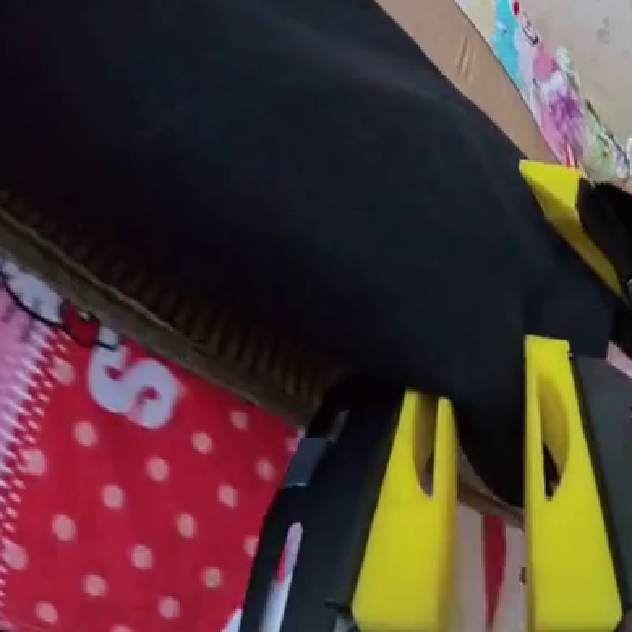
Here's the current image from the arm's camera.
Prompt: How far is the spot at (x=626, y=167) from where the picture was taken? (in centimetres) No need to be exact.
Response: Around 100 centimetres.

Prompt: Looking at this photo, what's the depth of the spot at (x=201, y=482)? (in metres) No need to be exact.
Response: It's roughly 0.17 metres from the lens.

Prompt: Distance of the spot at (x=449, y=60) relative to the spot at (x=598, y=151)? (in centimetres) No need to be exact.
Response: Looks like 70 centimetres.

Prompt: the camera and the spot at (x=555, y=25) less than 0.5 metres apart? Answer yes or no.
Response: no

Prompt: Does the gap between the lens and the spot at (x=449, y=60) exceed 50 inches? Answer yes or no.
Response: no

